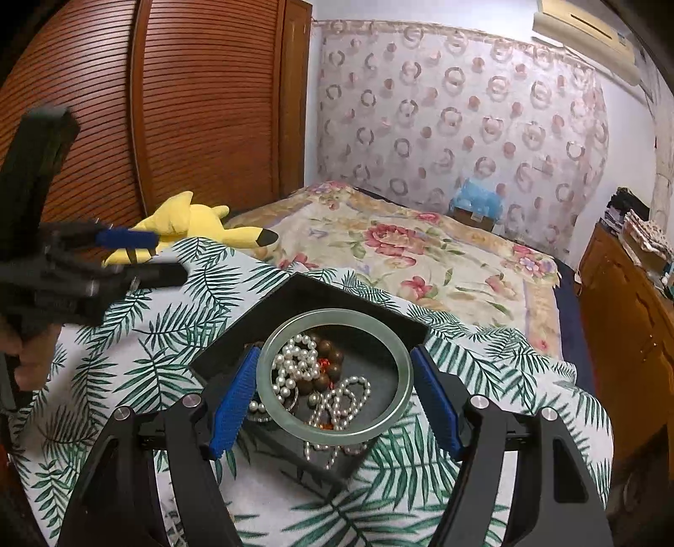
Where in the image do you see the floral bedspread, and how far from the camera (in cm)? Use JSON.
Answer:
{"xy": [400, 253], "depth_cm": 94.3}

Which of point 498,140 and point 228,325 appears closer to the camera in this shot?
point 228,325

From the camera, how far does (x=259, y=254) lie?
80.5 cm

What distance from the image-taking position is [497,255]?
38.68 inches

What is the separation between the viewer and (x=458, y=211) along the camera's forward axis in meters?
1.582

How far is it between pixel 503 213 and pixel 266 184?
63.12 inches

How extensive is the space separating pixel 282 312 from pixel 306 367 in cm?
5.9

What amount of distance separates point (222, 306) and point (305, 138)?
2240 mm

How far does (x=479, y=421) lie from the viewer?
0.207 ft

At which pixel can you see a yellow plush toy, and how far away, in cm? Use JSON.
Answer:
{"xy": [190, 223], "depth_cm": 60.1}

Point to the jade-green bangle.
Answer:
(335, 375)

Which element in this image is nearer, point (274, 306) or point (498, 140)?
point (274, 306)

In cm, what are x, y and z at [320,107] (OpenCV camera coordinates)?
(-12.4, -149.3, 182.8)

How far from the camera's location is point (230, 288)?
0.302 meters

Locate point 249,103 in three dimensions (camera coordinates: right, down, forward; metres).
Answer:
(-0.382, -0.801, 0.901)

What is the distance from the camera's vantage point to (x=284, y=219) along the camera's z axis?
3.343 feet

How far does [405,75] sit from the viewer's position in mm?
1378

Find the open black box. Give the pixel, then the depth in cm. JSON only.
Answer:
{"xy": [314, 290], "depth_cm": 22.7}

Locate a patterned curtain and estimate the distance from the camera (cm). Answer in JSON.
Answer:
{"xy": [464, 118], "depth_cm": 136.9}

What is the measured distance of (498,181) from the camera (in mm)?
1473

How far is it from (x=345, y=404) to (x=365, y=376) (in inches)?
1.33

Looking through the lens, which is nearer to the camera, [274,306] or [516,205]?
[274,306]
